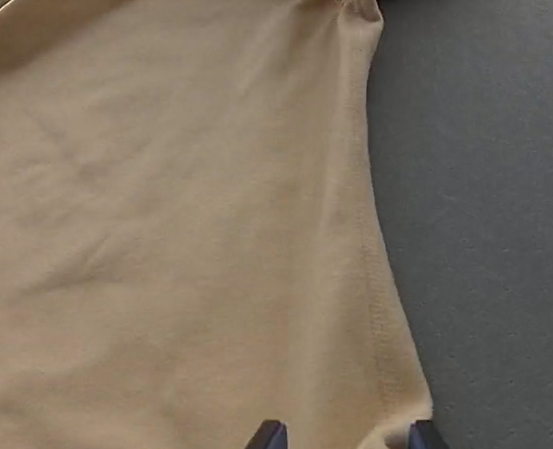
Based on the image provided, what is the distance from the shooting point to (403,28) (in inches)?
13.00

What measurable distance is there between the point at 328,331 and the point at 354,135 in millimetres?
91

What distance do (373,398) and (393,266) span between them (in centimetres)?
7.3

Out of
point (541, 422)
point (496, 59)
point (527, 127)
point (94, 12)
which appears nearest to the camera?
point (541, 422)

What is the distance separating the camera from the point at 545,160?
24.9cm

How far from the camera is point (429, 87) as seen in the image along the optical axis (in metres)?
0.294

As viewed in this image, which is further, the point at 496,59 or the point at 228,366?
the point at 496,59

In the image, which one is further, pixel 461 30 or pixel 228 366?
pixel 461 30

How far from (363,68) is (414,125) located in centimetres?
3.7

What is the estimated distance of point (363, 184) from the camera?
233 mm

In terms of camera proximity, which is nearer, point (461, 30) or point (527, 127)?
point (527, 127)

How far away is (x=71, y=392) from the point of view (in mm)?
227

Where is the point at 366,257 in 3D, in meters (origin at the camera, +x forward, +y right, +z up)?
(0.212, 0.032, -0.012)

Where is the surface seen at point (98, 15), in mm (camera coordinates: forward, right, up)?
(405, -132, 154)

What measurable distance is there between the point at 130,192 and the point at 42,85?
0.470 feet

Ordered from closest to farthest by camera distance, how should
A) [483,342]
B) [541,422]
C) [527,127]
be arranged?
[541,422] < [483,342] < [527,127]

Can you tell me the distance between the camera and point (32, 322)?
0.832ft

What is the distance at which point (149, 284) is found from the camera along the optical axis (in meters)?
0.249

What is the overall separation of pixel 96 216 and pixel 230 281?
0.282ft

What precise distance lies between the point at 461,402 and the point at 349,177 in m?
0.098

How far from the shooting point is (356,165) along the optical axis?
0.787ft

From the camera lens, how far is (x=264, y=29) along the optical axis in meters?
0.344

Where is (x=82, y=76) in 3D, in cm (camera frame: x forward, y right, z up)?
(36.3, -12.6, 9.7)
